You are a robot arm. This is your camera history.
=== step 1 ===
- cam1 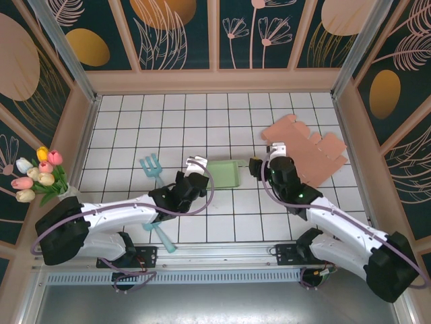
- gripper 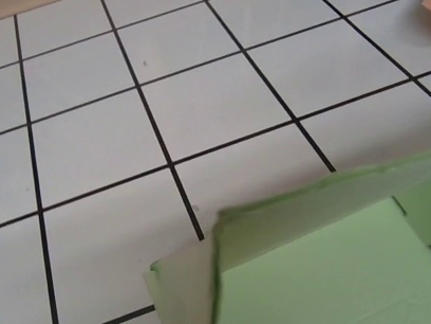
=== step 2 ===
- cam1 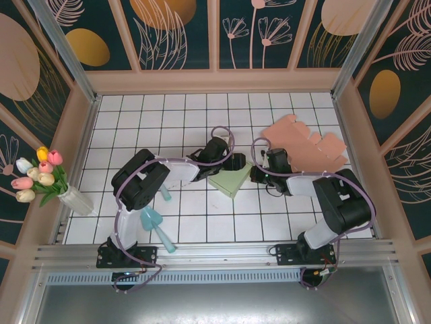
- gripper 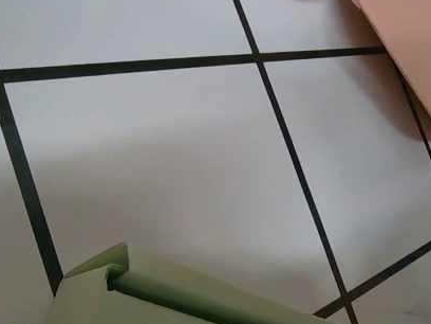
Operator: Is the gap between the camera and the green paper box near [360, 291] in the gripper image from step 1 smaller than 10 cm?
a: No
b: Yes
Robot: a
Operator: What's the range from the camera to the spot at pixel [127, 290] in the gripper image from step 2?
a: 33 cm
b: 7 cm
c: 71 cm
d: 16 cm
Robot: b
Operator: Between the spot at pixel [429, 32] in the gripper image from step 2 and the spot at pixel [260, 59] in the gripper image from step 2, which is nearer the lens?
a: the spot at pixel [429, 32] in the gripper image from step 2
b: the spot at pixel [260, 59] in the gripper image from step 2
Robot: b
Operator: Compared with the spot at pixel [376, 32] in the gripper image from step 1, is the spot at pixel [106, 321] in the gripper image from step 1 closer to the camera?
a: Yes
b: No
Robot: a
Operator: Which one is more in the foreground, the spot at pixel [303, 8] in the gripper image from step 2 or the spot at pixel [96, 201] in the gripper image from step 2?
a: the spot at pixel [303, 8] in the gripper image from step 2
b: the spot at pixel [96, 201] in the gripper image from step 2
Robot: b
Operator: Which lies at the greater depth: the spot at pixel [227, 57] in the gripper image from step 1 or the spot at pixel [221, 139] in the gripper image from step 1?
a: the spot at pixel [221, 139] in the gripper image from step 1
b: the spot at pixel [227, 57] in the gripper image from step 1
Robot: b
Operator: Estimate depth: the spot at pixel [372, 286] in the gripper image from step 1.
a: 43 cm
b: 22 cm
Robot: b
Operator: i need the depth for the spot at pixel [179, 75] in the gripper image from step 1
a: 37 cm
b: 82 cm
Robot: a
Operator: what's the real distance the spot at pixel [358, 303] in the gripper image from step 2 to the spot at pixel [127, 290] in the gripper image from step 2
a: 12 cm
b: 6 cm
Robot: a
